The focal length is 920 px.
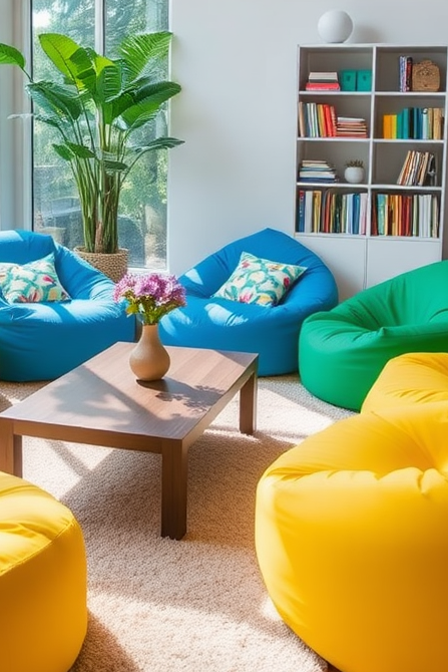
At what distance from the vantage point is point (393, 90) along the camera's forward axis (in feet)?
19.0

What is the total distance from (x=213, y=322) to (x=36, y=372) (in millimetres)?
976

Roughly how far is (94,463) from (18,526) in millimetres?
1620

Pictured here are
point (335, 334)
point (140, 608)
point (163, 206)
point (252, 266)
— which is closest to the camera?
point (140, 608)

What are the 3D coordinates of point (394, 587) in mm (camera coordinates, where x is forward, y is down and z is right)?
(2292, 577, 394)

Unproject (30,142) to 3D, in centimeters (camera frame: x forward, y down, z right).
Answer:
(668, -143, -144)

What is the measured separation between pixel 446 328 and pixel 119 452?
164 centimetres

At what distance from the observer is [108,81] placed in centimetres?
569

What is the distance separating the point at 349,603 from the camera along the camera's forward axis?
2394 millimetres

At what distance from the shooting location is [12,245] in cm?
554

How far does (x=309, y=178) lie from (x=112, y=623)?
3.80m

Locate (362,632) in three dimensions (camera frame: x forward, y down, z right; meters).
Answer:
(2.38, 0.71, 0.33)

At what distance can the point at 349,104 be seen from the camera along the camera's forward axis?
5969 millimetres

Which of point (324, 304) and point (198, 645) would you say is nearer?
point (198, 645)

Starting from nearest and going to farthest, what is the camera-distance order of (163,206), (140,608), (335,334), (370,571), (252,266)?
(370,571) → (140,608) → (335,334) → (252,266) → (163,206)

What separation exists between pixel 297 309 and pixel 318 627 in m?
2.74

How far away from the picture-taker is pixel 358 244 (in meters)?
5.83

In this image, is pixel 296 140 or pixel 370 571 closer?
pixel 370 571

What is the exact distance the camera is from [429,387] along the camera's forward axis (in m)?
3.51

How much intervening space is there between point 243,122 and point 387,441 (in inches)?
144

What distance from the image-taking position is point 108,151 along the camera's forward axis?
5.98m

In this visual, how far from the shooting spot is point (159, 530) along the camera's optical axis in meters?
3.27

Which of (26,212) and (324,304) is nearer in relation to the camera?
(324,304)
